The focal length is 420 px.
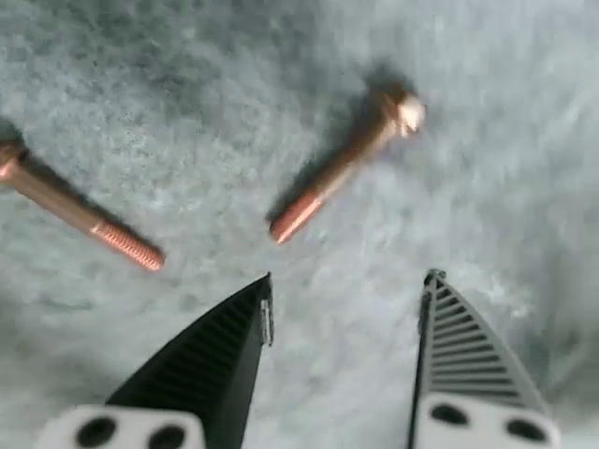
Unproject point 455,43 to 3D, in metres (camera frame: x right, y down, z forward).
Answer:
(0.048, -0.056, 0.133)

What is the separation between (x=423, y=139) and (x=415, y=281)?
0.061 meters

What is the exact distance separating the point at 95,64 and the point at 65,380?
163 mm

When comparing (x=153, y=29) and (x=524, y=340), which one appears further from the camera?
(x=524, y=340)

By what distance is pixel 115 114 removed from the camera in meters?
0.149

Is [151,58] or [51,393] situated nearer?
[151,58]

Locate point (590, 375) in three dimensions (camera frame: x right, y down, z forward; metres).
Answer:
(0.134, 0.071, 0.196)

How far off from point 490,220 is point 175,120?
122 millimetres

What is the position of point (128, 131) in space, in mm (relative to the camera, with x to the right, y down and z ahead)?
(-61, -33, 152)

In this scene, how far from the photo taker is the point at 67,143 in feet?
0.509

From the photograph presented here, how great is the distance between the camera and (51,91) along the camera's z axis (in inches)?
5.75

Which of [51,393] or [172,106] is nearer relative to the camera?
[172,106]

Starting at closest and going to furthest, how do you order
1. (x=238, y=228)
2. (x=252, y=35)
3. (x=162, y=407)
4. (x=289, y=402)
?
1. (x=162, y=407)
2. (x=252, y=35)
3. (x=238, y=228)
4. (x=289, y=402)

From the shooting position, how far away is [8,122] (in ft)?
0.498

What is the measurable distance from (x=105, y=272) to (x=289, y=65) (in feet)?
0.385

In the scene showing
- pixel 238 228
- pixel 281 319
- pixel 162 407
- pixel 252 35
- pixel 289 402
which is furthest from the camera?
pixel 289 402

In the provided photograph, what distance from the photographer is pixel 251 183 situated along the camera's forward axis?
15.9cm

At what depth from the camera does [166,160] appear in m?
0.156

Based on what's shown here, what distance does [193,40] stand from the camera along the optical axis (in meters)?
0.136

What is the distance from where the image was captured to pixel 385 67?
137 mm

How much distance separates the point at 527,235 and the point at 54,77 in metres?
0.180

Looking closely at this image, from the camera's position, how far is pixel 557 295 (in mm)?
176

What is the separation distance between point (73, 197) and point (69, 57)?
2.01 inches
